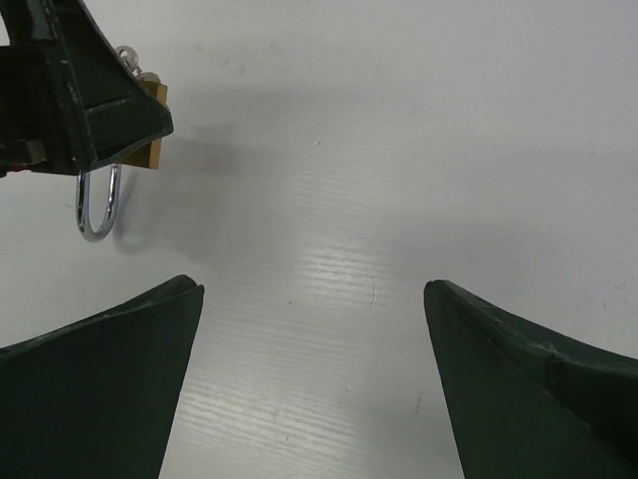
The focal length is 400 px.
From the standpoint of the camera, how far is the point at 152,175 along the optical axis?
1.029 feet

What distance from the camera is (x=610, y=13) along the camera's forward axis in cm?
28.6

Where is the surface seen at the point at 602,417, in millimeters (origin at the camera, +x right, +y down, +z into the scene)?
(43, 27, 60)

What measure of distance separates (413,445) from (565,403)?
208 mm

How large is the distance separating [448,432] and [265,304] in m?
0.144

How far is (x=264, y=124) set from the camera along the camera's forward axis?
0.309m

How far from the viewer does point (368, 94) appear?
30.1 centimetres

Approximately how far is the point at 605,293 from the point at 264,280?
0.223 m

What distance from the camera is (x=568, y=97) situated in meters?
0.278

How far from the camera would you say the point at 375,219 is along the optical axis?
0.922ft

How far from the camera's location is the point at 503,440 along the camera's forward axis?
9.0 centimetres

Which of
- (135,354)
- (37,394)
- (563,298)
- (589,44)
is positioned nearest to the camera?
(37,394)

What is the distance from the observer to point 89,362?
75 millimetres

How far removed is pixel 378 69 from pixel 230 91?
120mm

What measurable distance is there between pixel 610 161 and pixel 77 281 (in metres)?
0.395

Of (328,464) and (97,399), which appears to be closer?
(97,399)

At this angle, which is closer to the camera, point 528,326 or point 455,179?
point 528,326

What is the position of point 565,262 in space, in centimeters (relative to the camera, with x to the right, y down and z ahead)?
(16.1, 1.5, 25.7)

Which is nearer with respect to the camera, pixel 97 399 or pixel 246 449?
pixel 97 399

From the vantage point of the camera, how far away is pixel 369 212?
0.927 ft

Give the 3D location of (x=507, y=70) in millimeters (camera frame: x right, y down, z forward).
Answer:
(138, -124, 289)

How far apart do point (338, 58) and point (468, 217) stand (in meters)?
0.160

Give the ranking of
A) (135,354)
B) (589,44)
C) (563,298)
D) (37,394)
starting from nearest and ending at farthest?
(37,394), (135,354), (563,298), (589,44)
